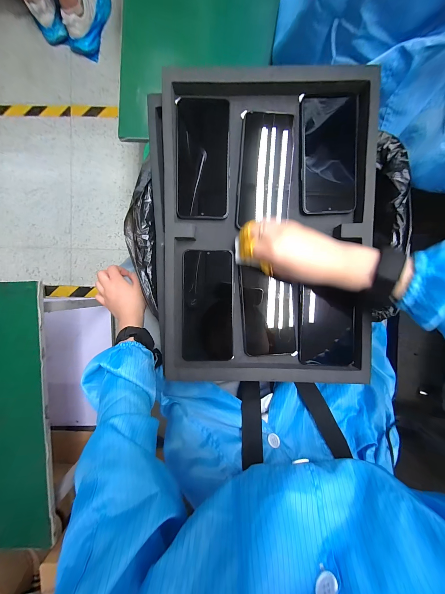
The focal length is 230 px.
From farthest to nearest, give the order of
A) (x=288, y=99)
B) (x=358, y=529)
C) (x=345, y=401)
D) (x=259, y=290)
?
(x=259, y=290) → (x=345, y=401) → (x=288, y=99) → (x=358, y=529)

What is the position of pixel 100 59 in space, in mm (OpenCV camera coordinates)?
(-515, -1008, 971)

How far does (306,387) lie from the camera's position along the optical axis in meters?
0.390

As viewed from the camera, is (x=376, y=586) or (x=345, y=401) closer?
(x=376, y=586)

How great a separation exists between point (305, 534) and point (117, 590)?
0.162m

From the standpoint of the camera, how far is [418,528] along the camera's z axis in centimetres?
18.6

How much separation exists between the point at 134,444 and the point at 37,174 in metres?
1.177

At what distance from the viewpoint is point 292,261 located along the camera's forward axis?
256mm

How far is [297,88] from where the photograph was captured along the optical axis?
320 mm

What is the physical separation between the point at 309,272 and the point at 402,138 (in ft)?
1.181

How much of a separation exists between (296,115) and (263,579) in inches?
20.31

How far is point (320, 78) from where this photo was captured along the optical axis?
1.025ft

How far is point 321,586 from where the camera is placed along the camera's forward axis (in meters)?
0.181

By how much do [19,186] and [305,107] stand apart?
1.143 m

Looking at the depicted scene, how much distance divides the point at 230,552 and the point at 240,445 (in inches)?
6.22

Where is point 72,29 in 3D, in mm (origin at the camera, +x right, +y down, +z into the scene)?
(-580, -1031, 883)

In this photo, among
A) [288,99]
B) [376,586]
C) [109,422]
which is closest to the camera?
[376,586]

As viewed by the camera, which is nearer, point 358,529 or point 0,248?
point 358,529

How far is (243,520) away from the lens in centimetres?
21.9

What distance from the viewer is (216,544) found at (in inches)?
8.29

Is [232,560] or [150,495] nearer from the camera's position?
[232,560]

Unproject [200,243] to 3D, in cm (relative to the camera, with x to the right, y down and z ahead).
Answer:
(-3.4, -8.2, 35.0)

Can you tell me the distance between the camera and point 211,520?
0.227 meters
